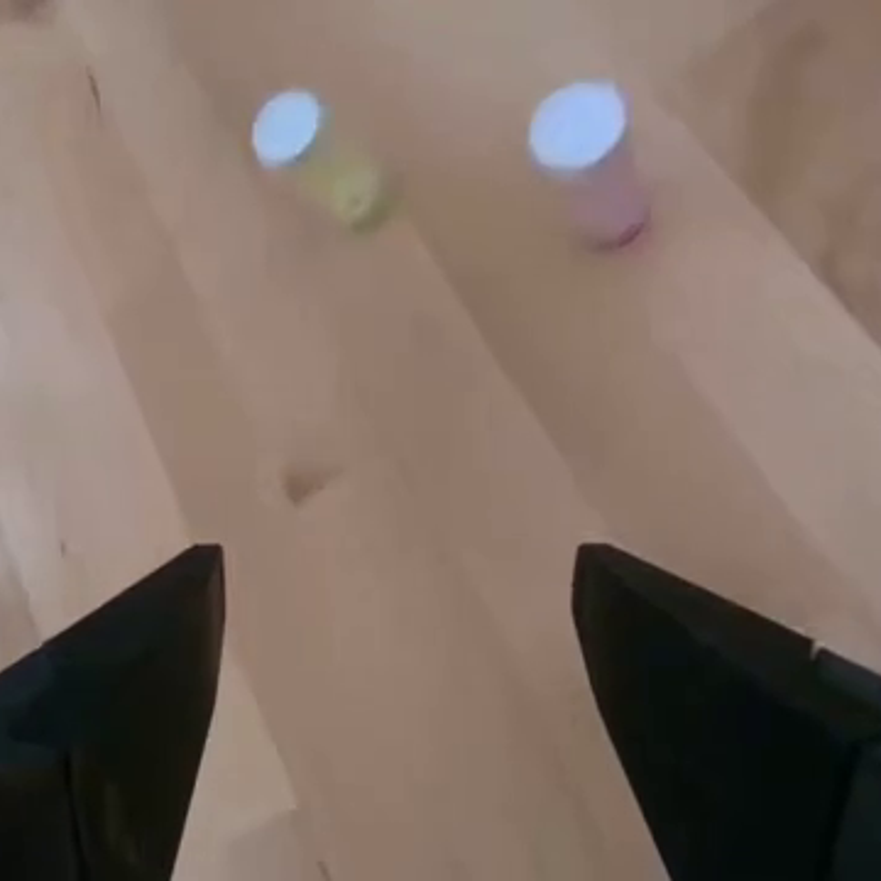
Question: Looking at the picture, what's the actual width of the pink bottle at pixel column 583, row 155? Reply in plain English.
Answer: I'd estimate 2.4 cm.

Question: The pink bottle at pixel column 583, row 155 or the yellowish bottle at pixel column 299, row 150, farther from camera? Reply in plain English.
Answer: That's the yellowish bottle.

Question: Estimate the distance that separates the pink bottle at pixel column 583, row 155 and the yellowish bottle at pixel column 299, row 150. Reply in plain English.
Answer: Best guess: 9.2 cm.

